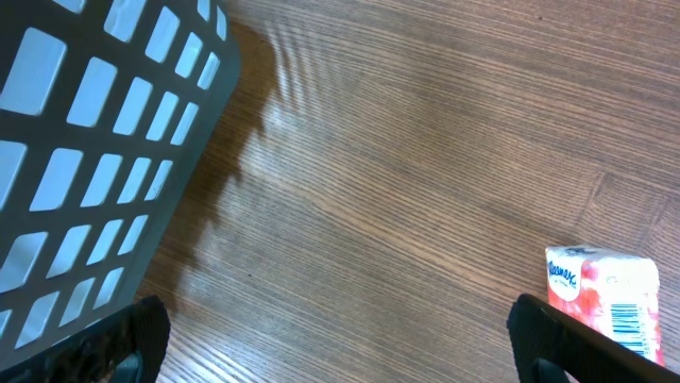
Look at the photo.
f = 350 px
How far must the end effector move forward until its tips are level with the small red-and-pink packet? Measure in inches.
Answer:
~2.2 inches
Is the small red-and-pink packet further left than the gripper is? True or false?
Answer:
false
